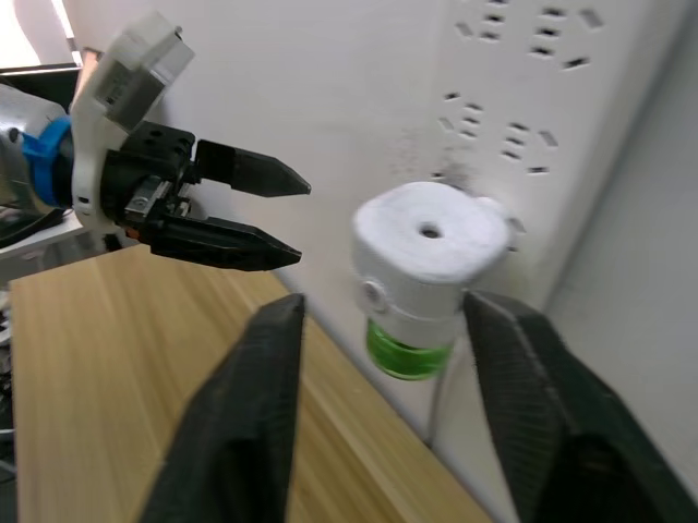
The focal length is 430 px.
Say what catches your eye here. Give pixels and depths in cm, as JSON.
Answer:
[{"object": "heater", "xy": [430, 234], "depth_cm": 16.3}]

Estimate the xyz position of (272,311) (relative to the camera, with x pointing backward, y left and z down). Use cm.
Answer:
(-8.6, 1.6, 0.9)

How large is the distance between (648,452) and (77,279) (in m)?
0.64

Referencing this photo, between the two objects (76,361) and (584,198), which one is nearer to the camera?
(584,198)

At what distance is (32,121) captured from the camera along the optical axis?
0.21 m

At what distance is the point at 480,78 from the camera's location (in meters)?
0.17

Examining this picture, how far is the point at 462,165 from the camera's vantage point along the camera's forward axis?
0.643ft

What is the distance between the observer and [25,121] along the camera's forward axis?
8.31 inches

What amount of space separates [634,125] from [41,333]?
571mm

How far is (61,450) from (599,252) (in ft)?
1.41

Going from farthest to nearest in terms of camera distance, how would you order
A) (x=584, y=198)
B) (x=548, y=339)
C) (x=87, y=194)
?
(x=87, y=194) → (x=584, y=198) → (x=548, y=339)

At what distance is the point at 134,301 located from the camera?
1.706ft

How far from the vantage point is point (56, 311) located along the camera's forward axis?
51.0cm

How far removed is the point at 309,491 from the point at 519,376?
30.7 centimetres

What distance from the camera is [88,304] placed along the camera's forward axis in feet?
1.70

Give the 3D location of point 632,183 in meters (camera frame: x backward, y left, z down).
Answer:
(-0.167, -0.111, -0.032)

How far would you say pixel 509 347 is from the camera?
0.251 ft

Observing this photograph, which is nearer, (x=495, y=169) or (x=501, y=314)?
(x=501, y=314)
